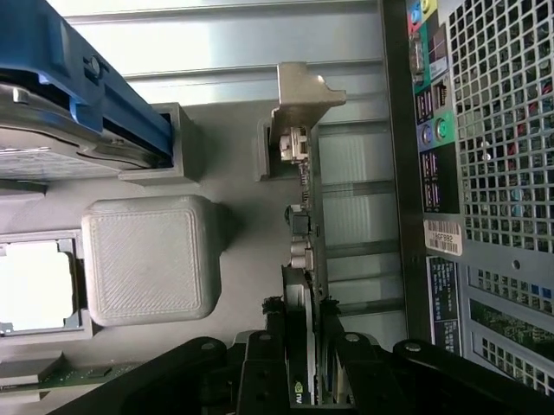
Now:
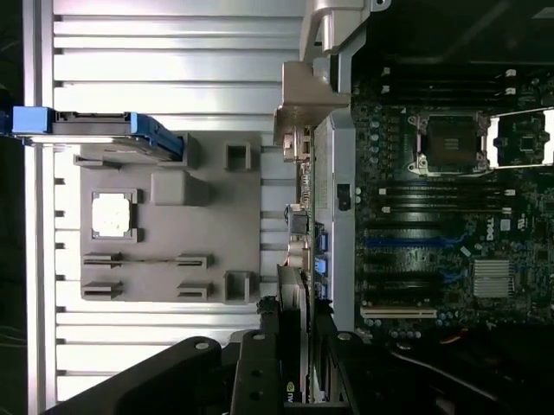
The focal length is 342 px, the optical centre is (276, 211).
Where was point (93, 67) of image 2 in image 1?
out of view
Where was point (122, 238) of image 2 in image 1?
[62, 329]
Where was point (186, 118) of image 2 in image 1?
[171, 85]
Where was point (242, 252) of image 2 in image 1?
hidden
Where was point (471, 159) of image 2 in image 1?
out of view
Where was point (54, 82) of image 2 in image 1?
out of view
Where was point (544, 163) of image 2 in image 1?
out of view
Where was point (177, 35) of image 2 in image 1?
out of view
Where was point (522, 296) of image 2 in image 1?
out of view
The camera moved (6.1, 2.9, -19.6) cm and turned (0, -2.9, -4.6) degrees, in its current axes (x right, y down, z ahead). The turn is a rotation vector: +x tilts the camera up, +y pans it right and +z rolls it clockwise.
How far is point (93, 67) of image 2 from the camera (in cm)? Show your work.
Same point in image 1: out of view, so can't triangulate
Estimated depth ≈ 41.6 cm
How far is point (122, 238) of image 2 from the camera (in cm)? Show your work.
Same point in image 1: (62, 329)
Lens distortion: small
Corrected for the turn = (62, 329) rotated by (0, 2.9, 4.6) degrees = (77, 309)
Parallax in y = 309 - 238 = 71 px
Pixels from centre = 309 - 211 = 98 px
Depth = (focal length · move down - pixels from centre · move ahead) / parallax = (342 · 2.9 - 98 · (-19.6)) / 71 = (991.8 - (-1920.8)) / 71 = 2912.6 / 71 = 41.0 cm
